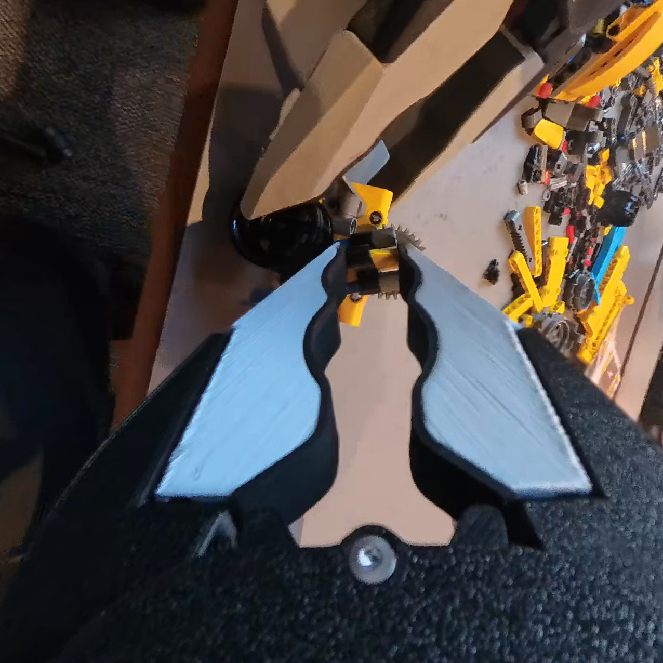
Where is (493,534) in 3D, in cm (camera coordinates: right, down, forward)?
(2.3, 2.8, 5.9)

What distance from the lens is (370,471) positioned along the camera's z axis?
0.861 feet

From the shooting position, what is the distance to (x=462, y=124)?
0.14 m

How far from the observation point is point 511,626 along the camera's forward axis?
0.156ft

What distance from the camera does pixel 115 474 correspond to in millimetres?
72

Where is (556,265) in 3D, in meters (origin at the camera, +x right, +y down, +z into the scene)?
(0.183, -0.054, 0.315)

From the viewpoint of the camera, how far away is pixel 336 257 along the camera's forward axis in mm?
123

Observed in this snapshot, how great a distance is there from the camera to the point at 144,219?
751 millimetres

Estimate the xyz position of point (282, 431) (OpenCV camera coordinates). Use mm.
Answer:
(-8, 17, 76)

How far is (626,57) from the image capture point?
0.19 meters

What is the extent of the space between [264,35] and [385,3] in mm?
74

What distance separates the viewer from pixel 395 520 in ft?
0.97

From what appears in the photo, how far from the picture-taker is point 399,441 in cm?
27.2
